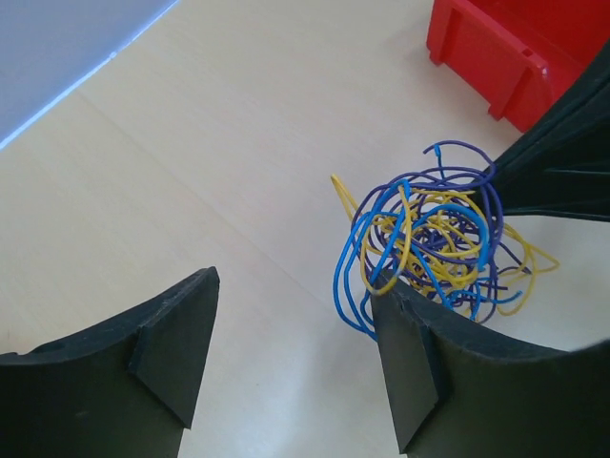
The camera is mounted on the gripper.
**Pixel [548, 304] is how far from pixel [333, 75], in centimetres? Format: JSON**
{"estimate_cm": 30.4}

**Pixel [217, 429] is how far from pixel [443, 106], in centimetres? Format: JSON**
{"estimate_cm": 36.3}

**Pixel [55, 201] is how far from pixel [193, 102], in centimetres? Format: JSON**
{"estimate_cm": 18.2}

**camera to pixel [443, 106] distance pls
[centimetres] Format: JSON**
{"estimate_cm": 37.6}

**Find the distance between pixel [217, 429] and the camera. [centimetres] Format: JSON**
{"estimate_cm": 29.5}

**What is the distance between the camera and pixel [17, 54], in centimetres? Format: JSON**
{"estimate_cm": 39.2}

